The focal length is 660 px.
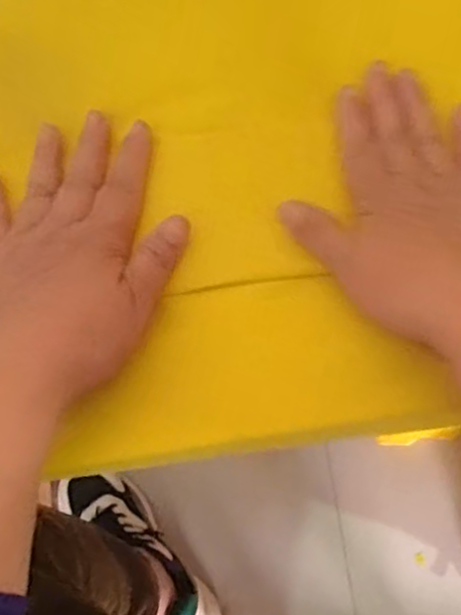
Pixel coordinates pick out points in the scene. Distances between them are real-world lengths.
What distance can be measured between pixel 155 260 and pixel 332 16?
0.17 m

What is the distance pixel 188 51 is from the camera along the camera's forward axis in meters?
0.40

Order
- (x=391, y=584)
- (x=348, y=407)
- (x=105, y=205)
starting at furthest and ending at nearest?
(x=391, y=584) → (x=105, y=205) → (x=348, y=407)

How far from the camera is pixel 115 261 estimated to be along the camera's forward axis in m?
0.34

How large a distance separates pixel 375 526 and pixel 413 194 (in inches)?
20.85

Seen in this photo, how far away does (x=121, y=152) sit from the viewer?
389 millimetres

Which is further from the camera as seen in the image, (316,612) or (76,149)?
(316,612)

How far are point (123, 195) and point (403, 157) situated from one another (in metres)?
0.15

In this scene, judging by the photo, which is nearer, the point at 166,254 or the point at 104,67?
the point at 166,254

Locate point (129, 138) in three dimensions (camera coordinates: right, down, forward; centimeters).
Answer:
(-5.3, -8.9, 39.1)

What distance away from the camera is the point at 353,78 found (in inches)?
15.17

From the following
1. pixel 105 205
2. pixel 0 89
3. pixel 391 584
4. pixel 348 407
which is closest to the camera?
pixel 348 407

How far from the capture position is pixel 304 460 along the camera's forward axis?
78.2cm

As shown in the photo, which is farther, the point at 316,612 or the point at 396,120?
the point at 316,612

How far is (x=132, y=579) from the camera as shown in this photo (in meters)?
0.59

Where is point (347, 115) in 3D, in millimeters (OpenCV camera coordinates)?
(65, -102, 379)

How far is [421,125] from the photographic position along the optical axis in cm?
37.1

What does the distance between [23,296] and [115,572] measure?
0.33 meters

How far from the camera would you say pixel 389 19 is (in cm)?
39.5

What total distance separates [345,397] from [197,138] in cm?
16.3

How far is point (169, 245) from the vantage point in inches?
13.91

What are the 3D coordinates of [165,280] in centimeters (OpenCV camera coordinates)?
(-3.2, -1.2, 35.4)

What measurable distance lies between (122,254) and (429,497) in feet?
1.82
